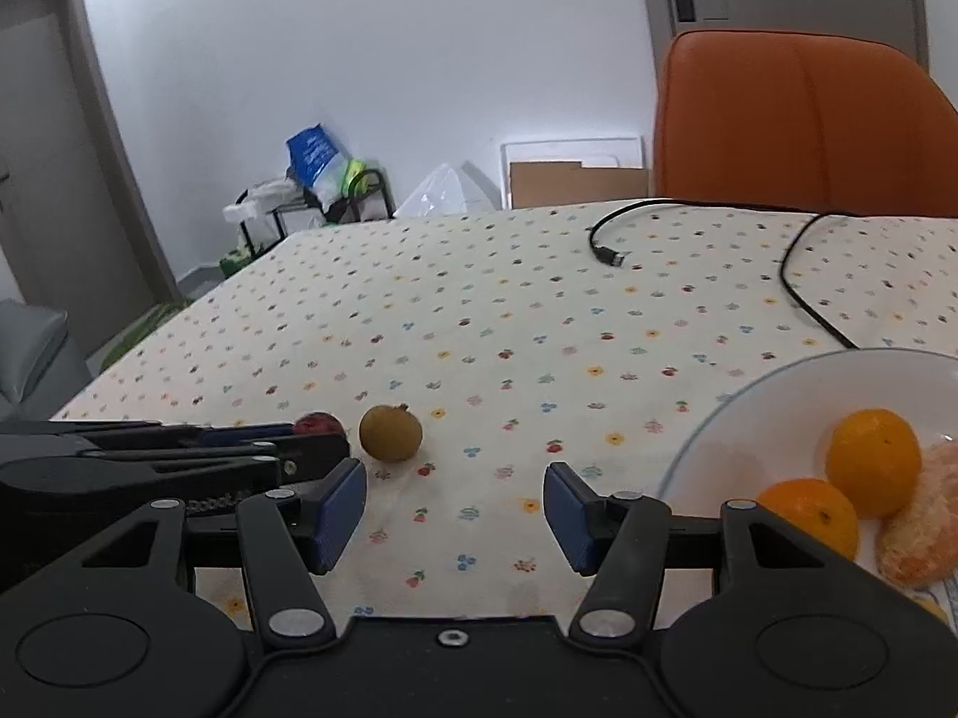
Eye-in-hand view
From this photo, how wide is the green-brown round fruit @ (388, 431)? [centimetres]
Answer:
Approximately 2.8 centimetres.
How far from the camera would you say the small orange fruit @ (810, 504) is? [centimetres]
Answer:
About 12.3 centimetres.
Estimate how far from the lens the green-brown round fruit @ (388, 431) is. [centimetres]
Answer:
Depth: 22.7 centimetres.
